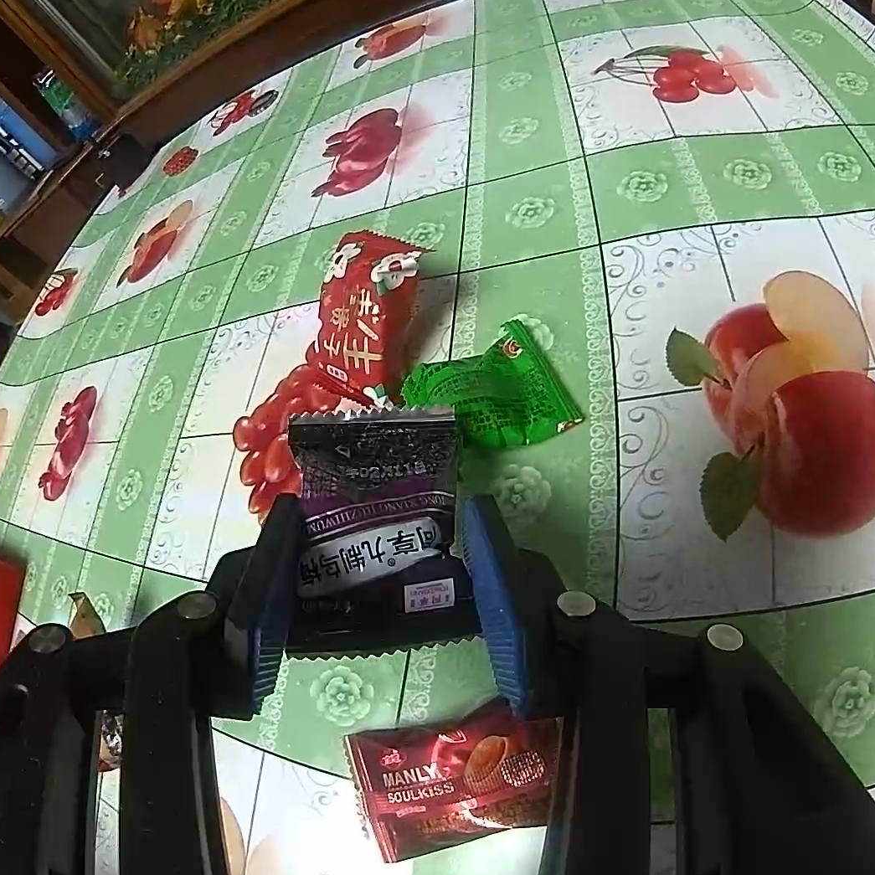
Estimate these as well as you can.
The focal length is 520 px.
Input: Suppose the red snack packet at 369,290 and the green packet at 509,399 swapped spots. In the image, which side of the green packet at 509,399 would the red snack packet at 369,290 then be on: right or left?
1. right
2. left
Output: 1
Input: In a swap of the red snack packet at 369,290 and the green packet at 509,399, is the red snack packet at 369,290's trip across the image toward the right or left?
1. left
2. right
Output: 2
